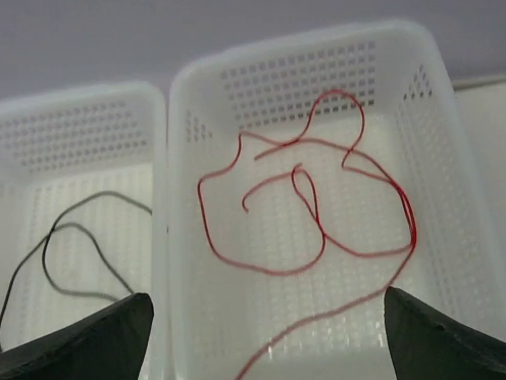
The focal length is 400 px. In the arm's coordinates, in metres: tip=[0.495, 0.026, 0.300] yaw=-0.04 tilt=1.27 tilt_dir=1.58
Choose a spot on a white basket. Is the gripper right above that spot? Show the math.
White basket: pixel (259, 88)
Where the gripper would land: (320, 371)
Gap right in the picture ~ -0.046 m
Gap up in the picture ~ 0.286 m
Picture right, in the arm's axes = (cos(yaw), sin(yaw)) = (cos(-0.04), sin(-0.04)) = (0.999, -0.040)
Picture up, in the arm's axes = (-sin(yaw), cos(yaw)) = (0.040, 0.999)
Move = gap right * picture right + gap up * picture up = -0.046 * (0.999, -0.040) + 0.286 * (0.040, 0.999) = (-0.035, 0.288) m
Target = tip + move = (0.495, 0.026) + (-0.035, 0.288) = (0.460, 0.314) m
Distance to move = sqrt((-0.035)**2 + 0.288**2) = 0.290 m
Lined up (within 0.02 m)? 0.290 >= 0.02, so no
